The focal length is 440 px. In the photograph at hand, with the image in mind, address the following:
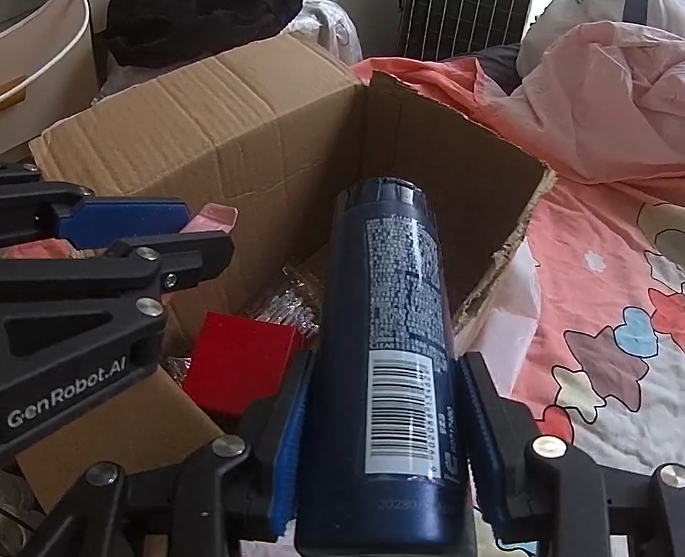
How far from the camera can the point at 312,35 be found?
1.689ft

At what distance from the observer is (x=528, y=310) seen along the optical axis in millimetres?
348

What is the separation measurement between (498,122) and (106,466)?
0.58 m

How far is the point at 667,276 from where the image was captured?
40.4cm

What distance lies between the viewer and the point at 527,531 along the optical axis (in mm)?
64

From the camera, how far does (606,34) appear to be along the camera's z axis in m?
0.43

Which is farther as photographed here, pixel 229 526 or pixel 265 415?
pixel 265 415

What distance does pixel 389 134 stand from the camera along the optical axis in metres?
0.33

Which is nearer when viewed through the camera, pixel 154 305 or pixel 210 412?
pixel 154 305

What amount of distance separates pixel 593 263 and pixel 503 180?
8.24 inches

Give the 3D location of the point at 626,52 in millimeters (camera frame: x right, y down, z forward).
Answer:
(360, -289, 416)

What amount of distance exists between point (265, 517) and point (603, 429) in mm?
331

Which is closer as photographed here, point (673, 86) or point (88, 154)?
point (88, 154)

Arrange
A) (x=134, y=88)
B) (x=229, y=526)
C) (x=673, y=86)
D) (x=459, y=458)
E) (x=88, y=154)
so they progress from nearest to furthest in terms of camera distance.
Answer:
1. (x=229, y=526)
2. (x=459, y=458)
3. (x=88, y=154)
4. (x=134, y=88)
5. (x=673, y=86)

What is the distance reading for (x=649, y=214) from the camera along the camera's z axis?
18.18 inches

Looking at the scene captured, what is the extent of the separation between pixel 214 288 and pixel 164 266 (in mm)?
192

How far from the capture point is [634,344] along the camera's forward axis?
0.35m

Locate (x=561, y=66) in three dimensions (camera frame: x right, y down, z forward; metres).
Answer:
(0.285, -0.280, 0.473)

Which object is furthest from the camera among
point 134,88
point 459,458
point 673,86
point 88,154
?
point 673,86

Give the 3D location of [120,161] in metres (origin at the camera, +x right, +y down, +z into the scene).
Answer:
(-0.130, -0.065, 0.223)

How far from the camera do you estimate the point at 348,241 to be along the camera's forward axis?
136 mm

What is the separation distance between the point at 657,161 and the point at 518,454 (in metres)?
0.54
